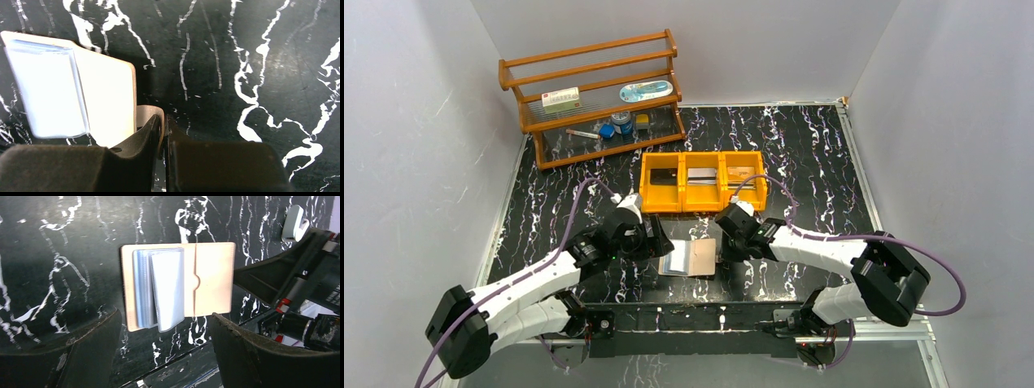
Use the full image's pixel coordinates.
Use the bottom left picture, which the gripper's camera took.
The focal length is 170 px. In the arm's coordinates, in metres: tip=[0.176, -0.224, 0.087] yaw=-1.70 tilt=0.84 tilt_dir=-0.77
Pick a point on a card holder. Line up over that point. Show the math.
Card holder: at (178, 286)
Spot straight below the gripper: (133, 297)
Offset right in the image ≈ 0.056 m
Offset up in the image ≈ 0.009 m
Image right, in the arm's axes = (cos(yaw), sin(yaw)) = (cos(-1.70), sin(-1.70)) = (-0.129, -0.992)
Image up, in the arm's axes = (-sin(yaw), cos(yaw)) = (0.992, -0.129)
Move = offset right × image right + offset up × image up = 0.056 × (-0.129, -0.992) + 0.009 × (0.992, -0.129) = (0.002, -0.057) m
Goal = tip + move = (0.176, -0.224) + (0.002, -0.057) = (0.178, -0.281) m
Length of the move = √(0.002² + (-0.057)²) = 0.057 m
Lined up already (within 0.02 m)? 0.057 ≥ 0.02, so no
